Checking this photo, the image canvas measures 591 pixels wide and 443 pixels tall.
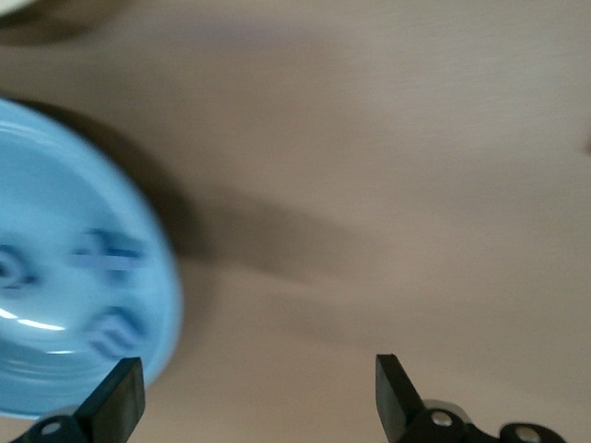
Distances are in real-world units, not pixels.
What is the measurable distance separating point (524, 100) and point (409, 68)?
5.7 cm

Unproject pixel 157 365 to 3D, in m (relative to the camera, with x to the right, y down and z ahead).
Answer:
(-0.081, 0.085, 0.230)

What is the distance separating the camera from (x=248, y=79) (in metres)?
0.188

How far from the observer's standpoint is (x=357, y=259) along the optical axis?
223mm

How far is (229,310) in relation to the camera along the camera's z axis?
23.9 centimetres

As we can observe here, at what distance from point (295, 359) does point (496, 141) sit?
0.561 feet

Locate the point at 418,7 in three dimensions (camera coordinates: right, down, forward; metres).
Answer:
(0.055, -0.095, 0.174)

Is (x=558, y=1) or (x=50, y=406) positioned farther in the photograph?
(x=50, y=406)

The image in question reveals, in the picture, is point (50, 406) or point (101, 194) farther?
point (50, 406)

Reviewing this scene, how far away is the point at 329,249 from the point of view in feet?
0.724

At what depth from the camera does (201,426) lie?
27.7cm

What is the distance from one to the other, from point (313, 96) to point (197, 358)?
0.178 m

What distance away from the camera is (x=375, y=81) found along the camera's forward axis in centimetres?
18.7

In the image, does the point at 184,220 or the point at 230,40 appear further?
the point at 184,220

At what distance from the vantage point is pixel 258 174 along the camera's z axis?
0.206 m

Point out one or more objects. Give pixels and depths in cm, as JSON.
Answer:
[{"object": "blue plate", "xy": [20, 176], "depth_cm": 20.4}]

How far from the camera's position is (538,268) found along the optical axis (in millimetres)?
220

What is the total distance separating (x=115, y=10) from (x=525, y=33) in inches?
7.37
